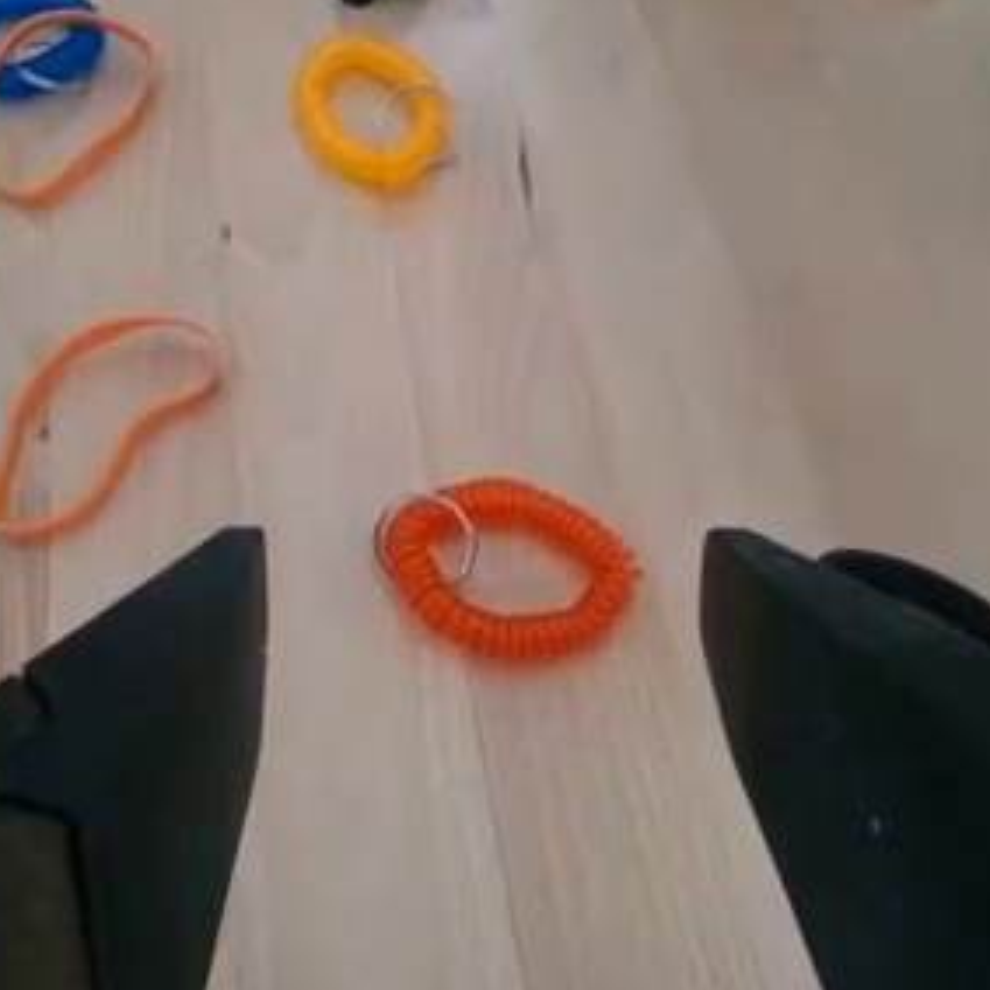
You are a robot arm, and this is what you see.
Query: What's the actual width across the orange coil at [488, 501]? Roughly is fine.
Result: The width across the orange coil at [488, 501] works out to 6 cm.
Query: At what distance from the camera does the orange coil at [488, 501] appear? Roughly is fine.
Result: In camera coordinates, the orange coil at [488, 501] has a depth of 27 cm.
